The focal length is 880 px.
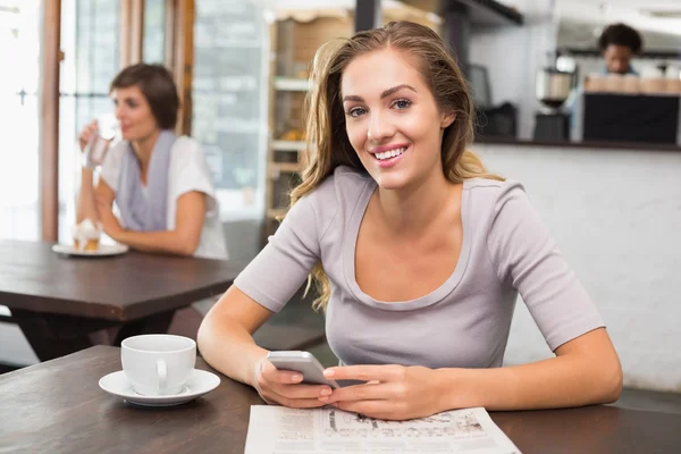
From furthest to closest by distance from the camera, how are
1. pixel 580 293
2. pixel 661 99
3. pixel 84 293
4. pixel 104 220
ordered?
1. pixel 661 99
2. pixel 104 220
3. pixel 84 293
4. pixel 580 293

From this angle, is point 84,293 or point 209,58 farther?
point 209,58

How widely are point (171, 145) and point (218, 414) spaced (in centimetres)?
223

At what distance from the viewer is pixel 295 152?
6.88 m

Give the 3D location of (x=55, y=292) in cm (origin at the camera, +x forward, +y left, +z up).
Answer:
(214, 69, -16)

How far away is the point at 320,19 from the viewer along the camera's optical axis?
6922 mm

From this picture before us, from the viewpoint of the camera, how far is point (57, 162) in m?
4.51

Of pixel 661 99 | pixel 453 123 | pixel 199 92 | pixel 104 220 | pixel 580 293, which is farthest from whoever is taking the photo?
pixel 199 92

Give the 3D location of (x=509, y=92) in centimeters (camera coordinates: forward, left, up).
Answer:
(840, -160, 128)

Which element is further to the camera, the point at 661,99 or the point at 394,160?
the point at 661,99

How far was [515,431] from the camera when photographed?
3.98 feet

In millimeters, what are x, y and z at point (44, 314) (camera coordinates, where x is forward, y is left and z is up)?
(2350, 785, -234)

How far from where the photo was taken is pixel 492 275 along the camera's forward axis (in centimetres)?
162

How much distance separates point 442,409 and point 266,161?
18.6 ft

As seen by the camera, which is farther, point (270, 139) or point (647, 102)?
point (270, 139)

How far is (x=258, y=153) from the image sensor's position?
22.4 ft

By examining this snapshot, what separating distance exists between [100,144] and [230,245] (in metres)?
3.30

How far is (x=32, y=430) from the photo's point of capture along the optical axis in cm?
110

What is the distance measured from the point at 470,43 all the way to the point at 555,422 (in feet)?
24.6

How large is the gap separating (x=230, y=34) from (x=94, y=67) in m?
1.64

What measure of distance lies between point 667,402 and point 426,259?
273 centimetres

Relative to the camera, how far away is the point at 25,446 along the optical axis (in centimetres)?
105

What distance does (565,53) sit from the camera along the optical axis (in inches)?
334
